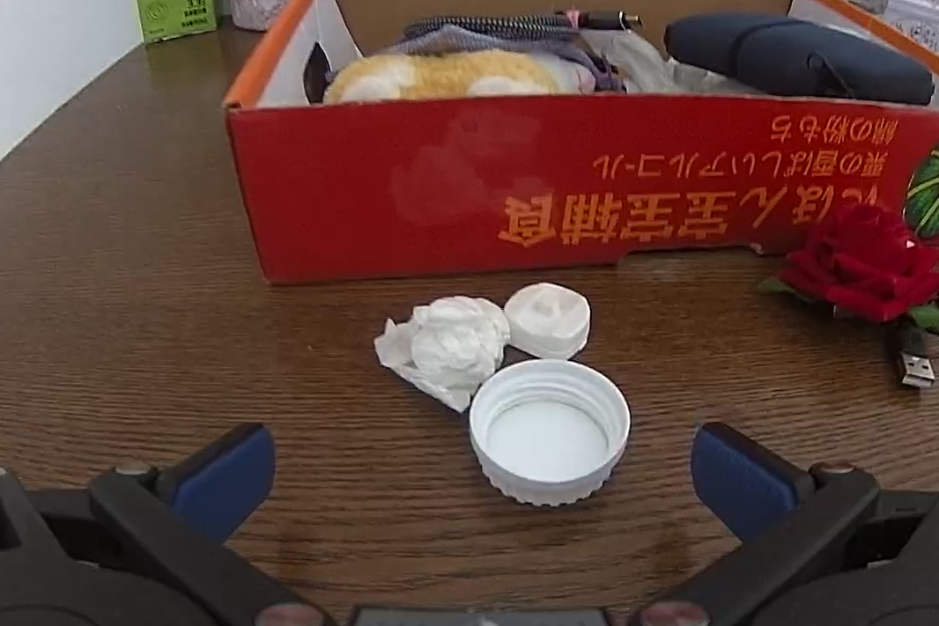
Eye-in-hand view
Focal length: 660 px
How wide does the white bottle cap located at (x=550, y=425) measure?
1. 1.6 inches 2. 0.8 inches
1
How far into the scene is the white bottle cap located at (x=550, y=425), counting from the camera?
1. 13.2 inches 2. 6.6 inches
2
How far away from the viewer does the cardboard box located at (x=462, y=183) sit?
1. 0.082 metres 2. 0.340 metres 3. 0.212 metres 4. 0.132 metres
3
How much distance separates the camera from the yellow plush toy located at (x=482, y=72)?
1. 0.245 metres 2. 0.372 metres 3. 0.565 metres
1
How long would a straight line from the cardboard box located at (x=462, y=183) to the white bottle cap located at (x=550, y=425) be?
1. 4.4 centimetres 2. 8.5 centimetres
2
